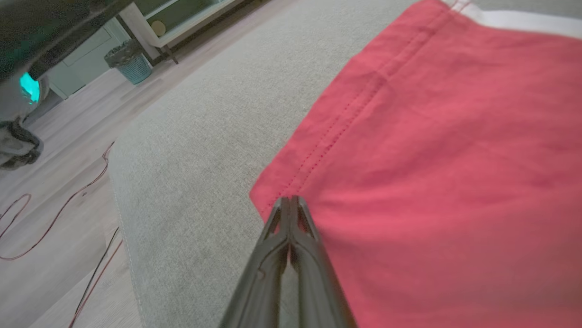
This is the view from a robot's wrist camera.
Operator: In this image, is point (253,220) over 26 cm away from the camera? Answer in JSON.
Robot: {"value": false}
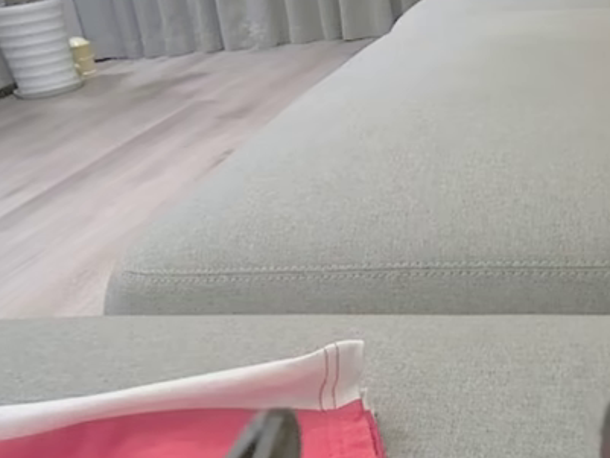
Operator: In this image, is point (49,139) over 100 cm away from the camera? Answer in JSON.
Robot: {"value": true}
